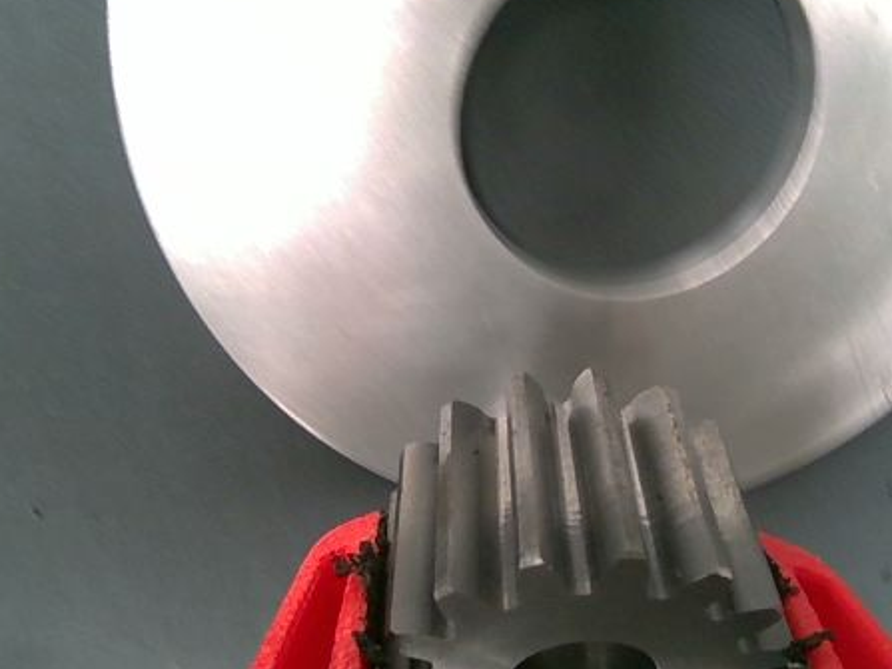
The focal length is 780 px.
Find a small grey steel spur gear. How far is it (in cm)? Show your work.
Pixel: (575, 610)
Edge pixels: (387, 635), (747, 511)
Span in pixels = √((747 − 387)² + (635 − 511)²) = 381 px
Real span ≈ 3.8 cm
Distance from the camera = focal length × real span ÷ span in pixels = 780 × 3.8 ÷ 381 = 7.8 cm
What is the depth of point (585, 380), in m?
0.089
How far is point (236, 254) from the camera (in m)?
0.108
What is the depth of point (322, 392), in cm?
11.9
